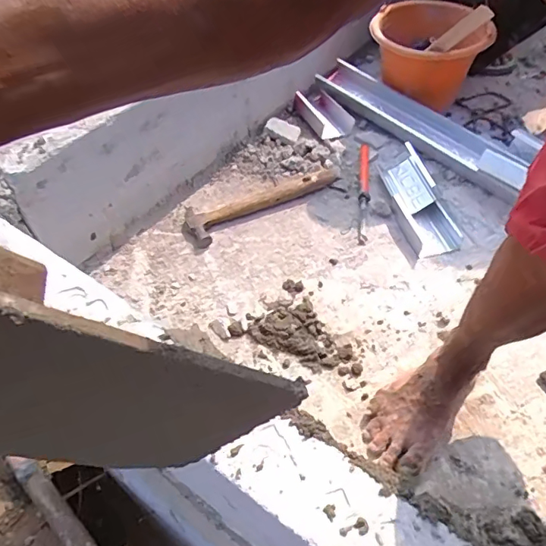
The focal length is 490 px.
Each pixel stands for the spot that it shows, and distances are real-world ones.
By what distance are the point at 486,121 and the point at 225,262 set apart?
678mm

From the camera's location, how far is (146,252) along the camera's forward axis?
84.9 centimetres

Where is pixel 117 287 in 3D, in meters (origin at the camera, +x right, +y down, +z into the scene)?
(-0.251, 0.024, 0.798)

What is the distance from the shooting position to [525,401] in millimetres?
665

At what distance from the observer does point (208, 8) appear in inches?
8.70

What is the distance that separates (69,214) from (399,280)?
529 mm

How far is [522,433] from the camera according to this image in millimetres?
637

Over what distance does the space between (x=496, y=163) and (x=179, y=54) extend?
30.67 inches

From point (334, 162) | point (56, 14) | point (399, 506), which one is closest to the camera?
point (56, 14)

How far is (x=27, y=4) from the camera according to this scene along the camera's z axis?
18.9 centimetres

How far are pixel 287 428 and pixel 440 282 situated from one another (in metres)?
0.483

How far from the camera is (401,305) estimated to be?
0.775 meters

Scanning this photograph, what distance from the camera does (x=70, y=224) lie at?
757mm

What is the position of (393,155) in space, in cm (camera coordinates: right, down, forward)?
(24.7, -23.9, 100.6)

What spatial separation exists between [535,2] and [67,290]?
3.466 ft

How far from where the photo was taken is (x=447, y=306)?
0.766m

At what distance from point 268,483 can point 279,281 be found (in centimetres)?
44.1

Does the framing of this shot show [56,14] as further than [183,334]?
No

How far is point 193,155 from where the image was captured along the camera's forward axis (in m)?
0.896

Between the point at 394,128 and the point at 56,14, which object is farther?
the point at 394,128

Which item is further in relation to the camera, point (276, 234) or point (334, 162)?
point (334, 162)

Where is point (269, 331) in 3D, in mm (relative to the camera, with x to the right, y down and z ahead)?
(-5, 86, 729)

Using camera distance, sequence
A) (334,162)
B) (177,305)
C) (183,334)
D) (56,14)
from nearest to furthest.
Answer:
(56,14), (183,334), (177,305), (334,162)
